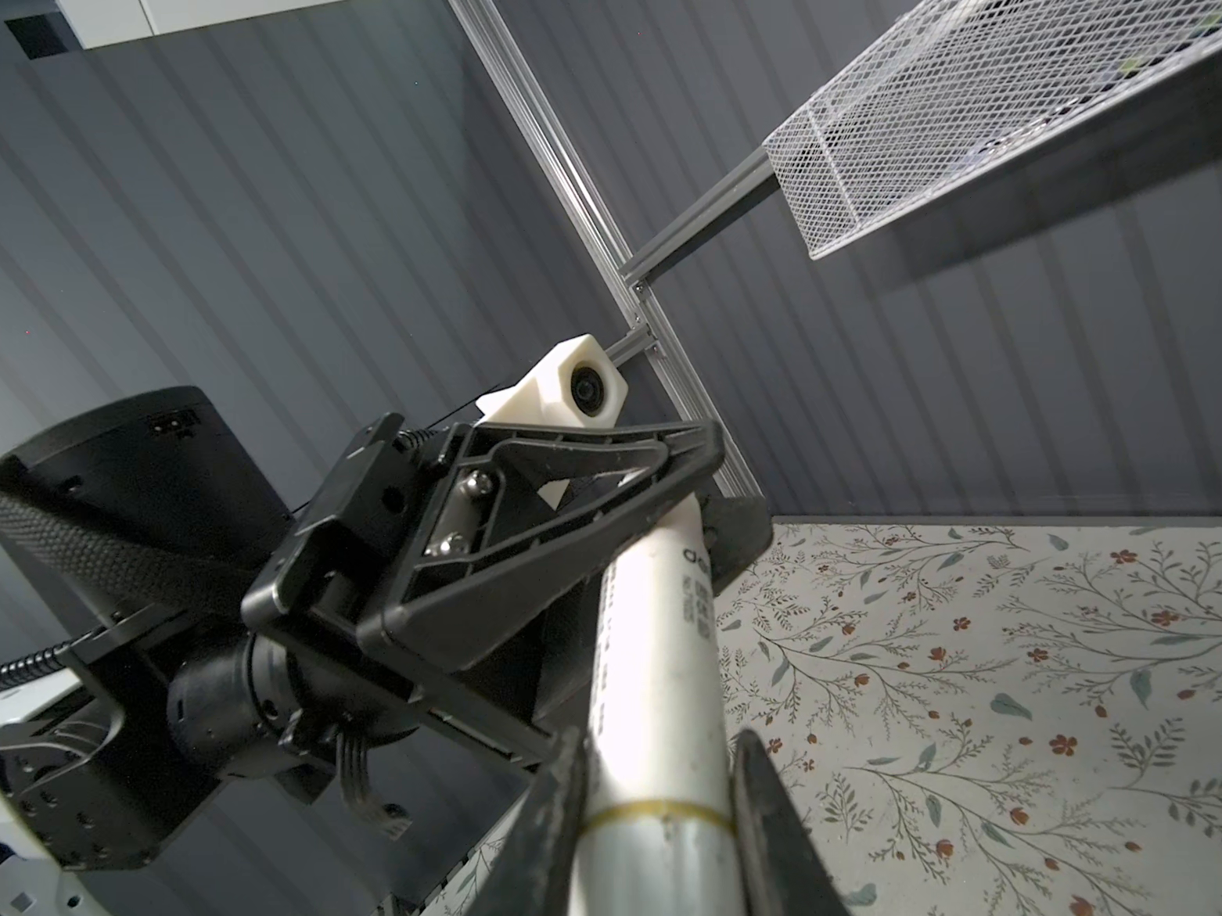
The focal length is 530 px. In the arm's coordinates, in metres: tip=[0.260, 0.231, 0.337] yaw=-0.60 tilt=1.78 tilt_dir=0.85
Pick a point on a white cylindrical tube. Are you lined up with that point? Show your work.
White cylindrical tube: pixel (654, 858)
Where the gripper would land if lowered straight down: (655, 758)
Offset right in the image ≈ 0.003 m
Offset up in the image ≈ -0.024 m
Image right, in the arm's axes = (cos(yaw), sin(yaw)) = (cos(-0.60), sin(-0.60)) = (0.825, -0.565)
Image up, in the arm's axes = (-sin(yaw), cos(yaw)) = (0.565, 0.825)
Move = offset right × image right + offset up × image up = 0.003 × (0.825, -0.565) + (-0.024) × (0.565, 0.825) = (-0.011, -0.021) m
Goal = tip + move = (0.260, 0.231) + (-0.011, -0.021) = (0.249, 0.210) m
Length of the move = √((-0.011)² + (-0.021)²) = 0.024 m
Lined up (within 0.02 m)? 0.024 ≥ 0.02, so no
